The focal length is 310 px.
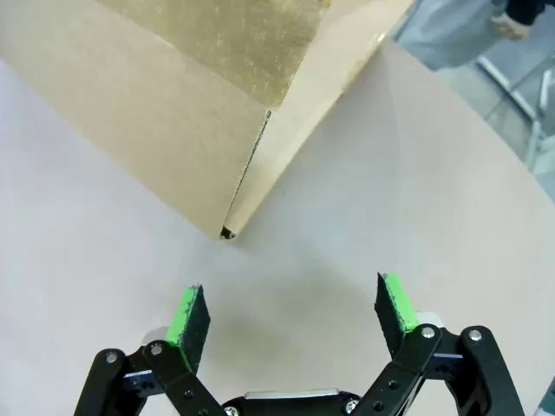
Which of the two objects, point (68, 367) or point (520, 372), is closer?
point (68, 367)

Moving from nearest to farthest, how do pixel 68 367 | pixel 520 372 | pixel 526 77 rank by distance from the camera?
pixel 68 367 → pixel 520 372 → pixel 526 77

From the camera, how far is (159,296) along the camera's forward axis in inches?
9.25

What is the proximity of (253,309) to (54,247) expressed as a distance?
0.599 ft

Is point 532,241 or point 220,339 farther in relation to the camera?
point 532,241

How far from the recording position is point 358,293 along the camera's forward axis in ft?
0.83

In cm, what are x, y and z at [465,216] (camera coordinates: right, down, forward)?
(18.5, 0.1, 27.4)

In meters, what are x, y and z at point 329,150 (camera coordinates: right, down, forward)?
(0.045, -0.055, 0.265)

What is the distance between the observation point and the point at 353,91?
0.27 meters

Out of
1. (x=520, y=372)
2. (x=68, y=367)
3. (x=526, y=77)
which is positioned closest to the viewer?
(x=68, y=367)

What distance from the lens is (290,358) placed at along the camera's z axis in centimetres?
24.2

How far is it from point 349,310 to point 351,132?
0.15 m

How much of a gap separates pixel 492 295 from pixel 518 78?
154.8 cm

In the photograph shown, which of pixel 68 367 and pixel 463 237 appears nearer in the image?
pixel 68 367

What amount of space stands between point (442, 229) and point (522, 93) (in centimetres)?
159.4

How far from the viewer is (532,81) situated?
1.09 meters

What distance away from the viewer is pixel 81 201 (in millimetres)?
234

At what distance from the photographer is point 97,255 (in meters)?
0.23

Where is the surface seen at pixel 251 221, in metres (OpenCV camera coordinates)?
(-0.021, 0.005, 0.251)

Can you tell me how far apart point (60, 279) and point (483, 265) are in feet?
1.31

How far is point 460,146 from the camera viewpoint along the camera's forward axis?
0.28 metres

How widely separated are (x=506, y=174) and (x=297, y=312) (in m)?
0.27

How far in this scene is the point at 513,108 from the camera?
1208mm
